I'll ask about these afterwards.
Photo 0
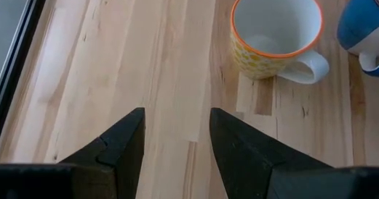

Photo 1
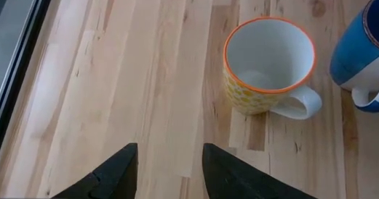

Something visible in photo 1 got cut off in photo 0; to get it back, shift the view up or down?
Up
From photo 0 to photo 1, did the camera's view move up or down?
Up
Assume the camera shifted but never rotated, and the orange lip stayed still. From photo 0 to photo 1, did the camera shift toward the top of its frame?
Yes
